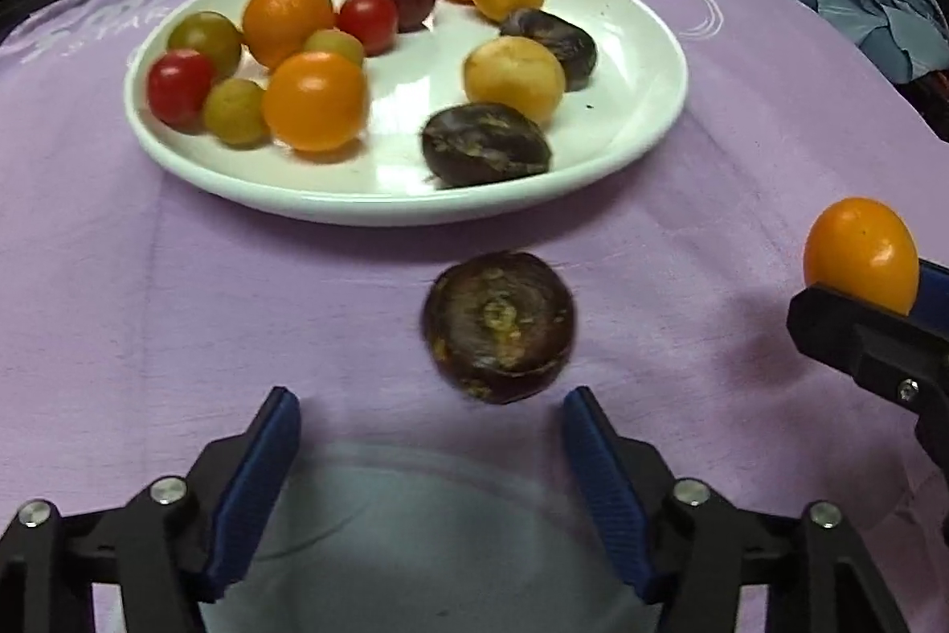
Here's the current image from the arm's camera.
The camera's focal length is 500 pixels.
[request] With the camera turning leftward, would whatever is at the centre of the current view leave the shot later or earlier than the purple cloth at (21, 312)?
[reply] earlier
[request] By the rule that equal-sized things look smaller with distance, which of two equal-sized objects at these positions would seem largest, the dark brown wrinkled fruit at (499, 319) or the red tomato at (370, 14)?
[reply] the dark brown wrinkled fruit
